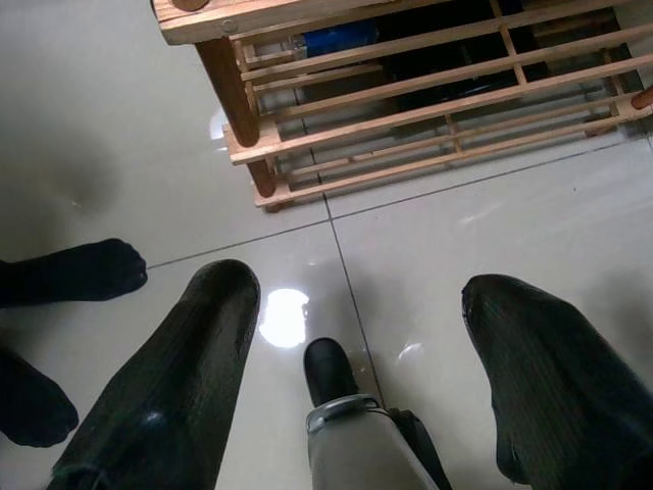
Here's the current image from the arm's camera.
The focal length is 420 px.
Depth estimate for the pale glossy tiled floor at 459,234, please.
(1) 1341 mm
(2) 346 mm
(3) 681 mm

3

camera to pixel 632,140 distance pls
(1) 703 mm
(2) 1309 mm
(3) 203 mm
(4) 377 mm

1

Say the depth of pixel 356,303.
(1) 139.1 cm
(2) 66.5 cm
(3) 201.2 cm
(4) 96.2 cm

2

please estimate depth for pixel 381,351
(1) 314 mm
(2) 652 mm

2

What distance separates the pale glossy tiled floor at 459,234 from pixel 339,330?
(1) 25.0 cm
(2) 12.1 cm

1

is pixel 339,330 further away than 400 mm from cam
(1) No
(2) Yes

2

